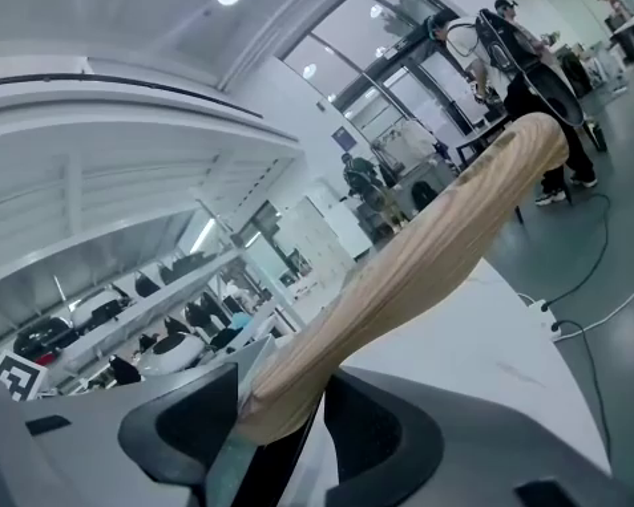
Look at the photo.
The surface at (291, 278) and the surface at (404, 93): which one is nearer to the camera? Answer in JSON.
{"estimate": "surface at (404, 93)"}
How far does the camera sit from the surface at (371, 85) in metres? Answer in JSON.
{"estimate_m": 3.17}
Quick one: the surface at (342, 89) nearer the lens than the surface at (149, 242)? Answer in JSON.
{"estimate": false}
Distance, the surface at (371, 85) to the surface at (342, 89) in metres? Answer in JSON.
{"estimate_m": 0.55}
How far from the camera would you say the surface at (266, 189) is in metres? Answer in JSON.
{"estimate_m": 4.11}
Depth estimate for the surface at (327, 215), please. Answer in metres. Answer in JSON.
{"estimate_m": 3.56}
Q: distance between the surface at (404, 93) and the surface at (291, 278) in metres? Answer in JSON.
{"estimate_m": 4.41}
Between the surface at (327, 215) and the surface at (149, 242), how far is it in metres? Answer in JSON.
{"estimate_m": 2.89}
